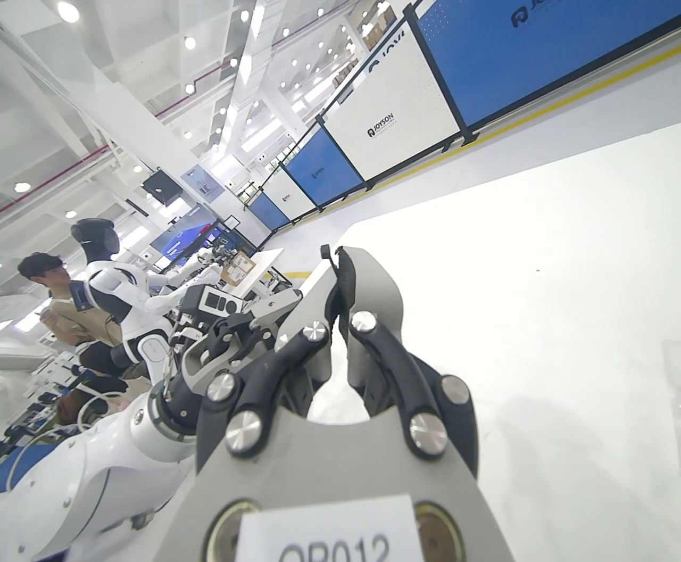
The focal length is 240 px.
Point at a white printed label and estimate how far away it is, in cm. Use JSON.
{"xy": [376, 529], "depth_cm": 4.3}
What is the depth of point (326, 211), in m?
3.686
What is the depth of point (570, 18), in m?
1.337
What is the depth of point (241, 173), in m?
5.342
